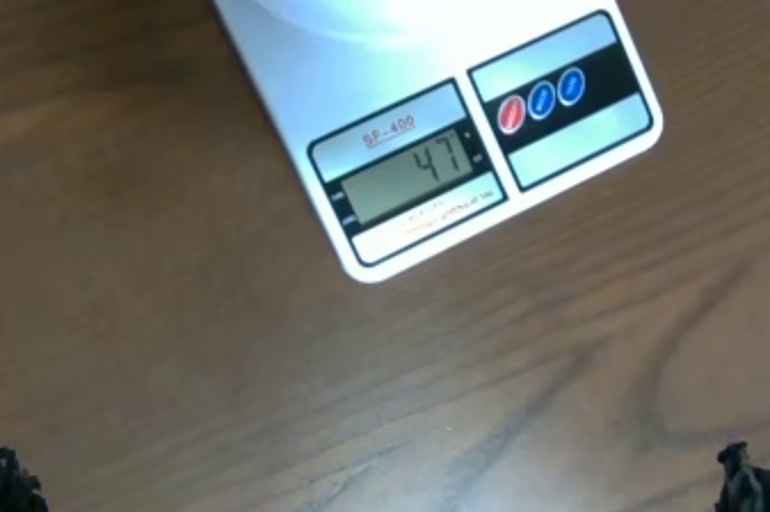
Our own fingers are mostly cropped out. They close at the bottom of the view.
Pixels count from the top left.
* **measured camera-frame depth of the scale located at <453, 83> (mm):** 304
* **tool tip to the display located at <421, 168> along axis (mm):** 215
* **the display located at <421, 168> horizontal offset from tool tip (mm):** right 14
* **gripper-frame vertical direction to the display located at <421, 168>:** down
